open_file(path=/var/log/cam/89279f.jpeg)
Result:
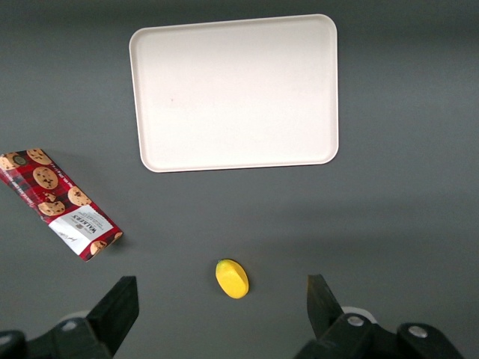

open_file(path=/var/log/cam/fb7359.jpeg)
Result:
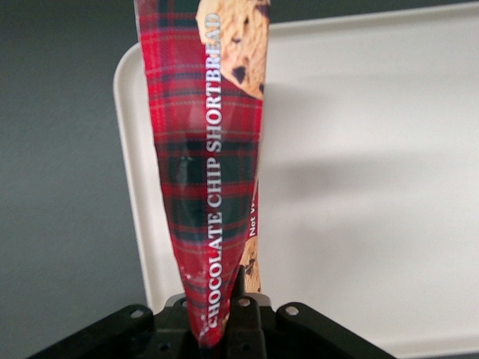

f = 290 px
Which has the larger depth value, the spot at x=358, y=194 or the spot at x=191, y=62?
The spot at x=358, y=194.
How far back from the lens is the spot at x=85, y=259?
9.5 in.
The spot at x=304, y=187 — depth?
9.1 in.
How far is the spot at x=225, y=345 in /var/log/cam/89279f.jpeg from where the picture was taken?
24.7 in.
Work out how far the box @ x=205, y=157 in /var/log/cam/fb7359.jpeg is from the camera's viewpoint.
2.8 in.
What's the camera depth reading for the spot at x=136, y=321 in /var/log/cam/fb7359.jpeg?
4.1 in.
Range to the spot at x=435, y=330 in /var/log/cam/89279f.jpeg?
3.7 in.
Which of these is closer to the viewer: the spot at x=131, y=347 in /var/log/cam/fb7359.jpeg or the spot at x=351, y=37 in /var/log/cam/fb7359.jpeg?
The spot at x=131, y=347 in /var/log/cam/fb7359.jpeg.
